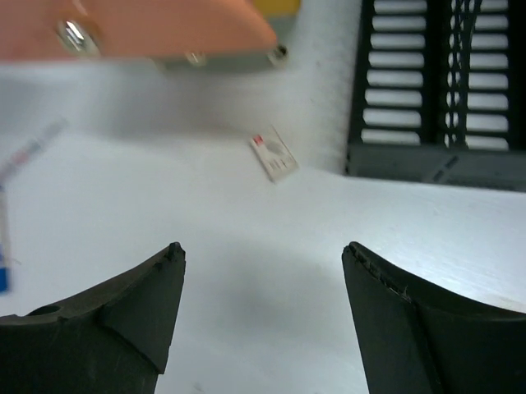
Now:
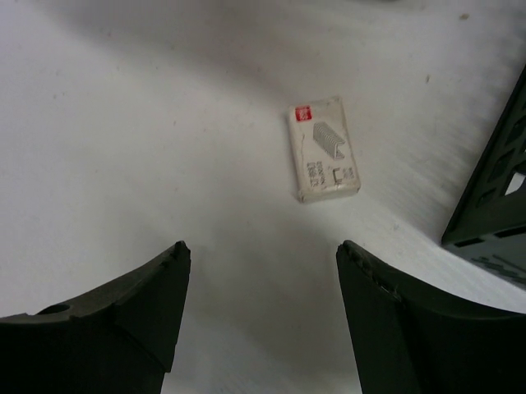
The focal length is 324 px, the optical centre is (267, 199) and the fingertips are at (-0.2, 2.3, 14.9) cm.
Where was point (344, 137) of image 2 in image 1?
[281, 143]
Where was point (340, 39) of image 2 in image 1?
[263, 96]
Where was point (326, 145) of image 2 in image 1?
[274, 150]
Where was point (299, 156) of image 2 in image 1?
[263, 160]
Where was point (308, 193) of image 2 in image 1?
[274, 175]
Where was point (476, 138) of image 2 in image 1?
[343, 120]
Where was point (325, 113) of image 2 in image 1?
[268, 135]
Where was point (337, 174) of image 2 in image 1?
[284, 162]
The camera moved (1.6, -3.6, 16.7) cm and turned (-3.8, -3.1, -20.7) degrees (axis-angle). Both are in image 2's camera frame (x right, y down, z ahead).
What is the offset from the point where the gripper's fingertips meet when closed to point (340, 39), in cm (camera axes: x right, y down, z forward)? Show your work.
Match in image 1: (263, 96)
Lens distortion: small
Without the rotation = (263, 96) rotated by (3.8, 3.1, 20.7) degrees = (322, 80)
Shift in y = 80 - 39 = 41 px
Pixels from centre = 80 - 199 = -119 px
Depth = (focal length * move down - pixels from centre * move ahead) / shift = (324 * (-3.6) - (-119) * 16.7) / 41 = (-1166.4 - (-1987.3)) / 41 = 820.9 / 41 = 20.0 cm
Right of the camera = (x - centre x) * depth / focal length = (340 - 267) * 20.0 / 324 = 4.5 cm
Down from the camera = (y - centre y) * depth / focal length = (39 - 199) * 20.0 / 324 = -9.9 cm
Offset = (right, down, depth) - fingertips = (4.5, -9.9, 20.0) - (-0.2, 2.3, 14.9) = (4.7, -12.2, 5.1) cm
Between the fingers? no
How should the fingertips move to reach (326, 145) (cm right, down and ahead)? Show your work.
Match in image 1: (274, 150)
Lens distortion: small
Without the rotation = (274, 150) rotated by (3.8, 3.1, 20.7) degrees = (312, 137)
Shift in x = 312 - 326 = -14 px
Pixels from centre = 312 - 267 = 45 px
Depth = (focal length * move right - pixels from centre * move ahead) / shift = (324 * 1.6 - 45 * 16.7) / (-14) = (518.4 - 751.5) / (-14) = -233.1 / (-14) = 16.6 cm
Right of the camera = (x - centre x) * depth / focal length = (326 - 267) * 16.6 / 324 = 3.0 cm
Down from the camera = (y - centre y) * depth / focal length = (145 - 199) * 16.6 / 324 = -2.8 cm
Offset = (right, down, depth) - fingertips = (3.0, -2.8, 16.6) - (-0.2, 2.3, 14.9) = (3.2, -5.1, 1.7) cm
Between the fingers? no
